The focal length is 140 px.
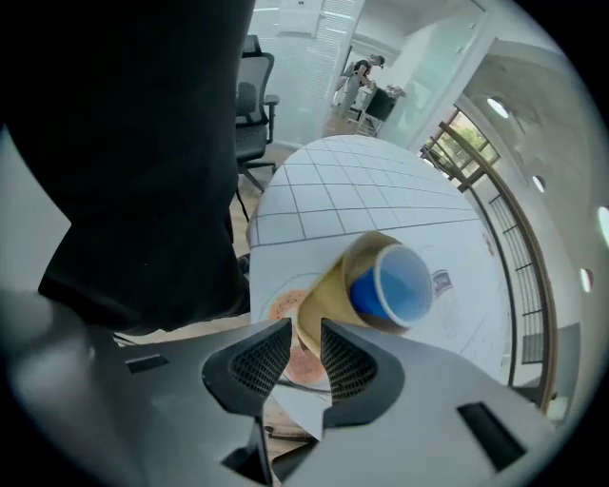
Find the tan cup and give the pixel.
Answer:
(333, 286)

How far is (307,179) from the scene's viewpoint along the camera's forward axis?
277mm

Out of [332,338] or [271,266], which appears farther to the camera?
[271,266]

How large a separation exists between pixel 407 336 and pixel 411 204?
30.5cm

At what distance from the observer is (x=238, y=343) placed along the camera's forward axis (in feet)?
0.207

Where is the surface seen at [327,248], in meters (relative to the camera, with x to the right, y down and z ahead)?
(0.034, 0.001, 0.218)

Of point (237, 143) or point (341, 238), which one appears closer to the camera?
point (341, 238)

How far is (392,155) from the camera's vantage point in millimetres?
424

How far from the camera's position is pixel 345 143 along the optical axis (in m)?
0.388

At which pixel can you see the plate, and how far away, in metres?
(275, 304), 0.173 metres

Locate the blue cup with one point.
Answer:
[395, 286]

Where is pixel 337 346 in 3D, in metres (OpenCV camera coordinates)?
(0.020, 0.063, 0.080)

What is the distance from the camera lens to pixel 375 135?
6.966ft

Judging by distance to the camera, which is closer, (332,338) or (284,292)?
(332,338)

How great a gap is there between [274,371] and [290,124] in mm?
1878

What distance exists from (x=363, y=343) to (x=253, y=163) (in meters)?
1.374

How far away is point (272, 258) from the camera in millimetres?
197

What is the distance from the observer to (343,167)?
32.0cm

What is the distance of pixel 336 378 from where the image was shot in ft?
0.253

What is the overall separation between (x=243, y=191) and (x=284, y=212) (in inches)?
44.91
